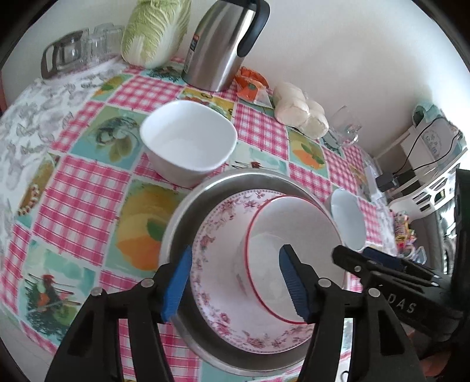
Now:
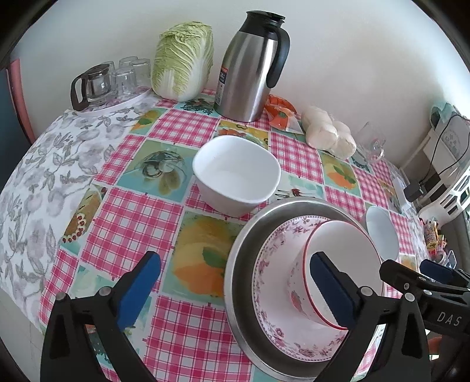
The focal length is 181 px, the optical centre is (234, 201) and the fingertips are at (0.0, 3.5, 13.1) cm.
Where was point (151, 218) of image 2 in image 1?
[98, 186]
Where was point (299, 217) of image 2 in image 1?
[252, 190]
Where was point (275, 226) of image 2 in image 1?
[222, 198]
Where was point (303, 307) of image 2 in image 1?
[247, 291]
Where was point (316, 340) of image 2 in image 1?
[267, 328]
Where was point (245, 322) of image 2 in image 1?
[182, 303]
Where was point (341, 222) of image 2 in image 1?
[298, 199]
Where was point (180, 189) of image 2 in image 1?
[130, 156]
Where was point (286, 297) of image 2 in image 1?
[233, 280]
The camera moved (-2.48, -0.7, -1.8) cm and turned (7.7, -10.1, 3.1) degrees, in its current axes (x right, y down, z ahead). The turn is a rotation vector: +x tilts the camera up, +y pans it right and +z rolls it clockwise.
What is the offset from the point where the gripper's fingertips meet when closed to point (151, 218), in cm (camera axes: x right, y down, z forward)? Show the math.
Same point in image 1: (98, 186)
Lens distortion: too large to triangulate
Estimated depth ≈ 22.5 cm
Right of the camera ≈ -11.2 cm
Down from the camera ≈ 2.2 cm
Offset = (right, down, depth) − fingertips = (-11.2, 2.2, 22.5) − (0.0, 3.5, 13.1) = (-11.2, -1.3, 9.4) cm
Between the fingers? no
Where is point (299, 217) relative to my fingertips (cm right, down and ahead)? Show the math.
Same point in image 1: (252, 190)
Lens distortion: too large to triangulate
Estimated depth ≈ 21.1 cm
Right of the camera ≈ 8.0 cm
Down from the camera ≈ 1.8 cm
Offset = (right, down, depth) − fingertips = (8.0, 1.8, 21.1) − (0.0, 3.5, 13.1) = (8.0, -1.7, 8.0) cm
Between the fingers? no
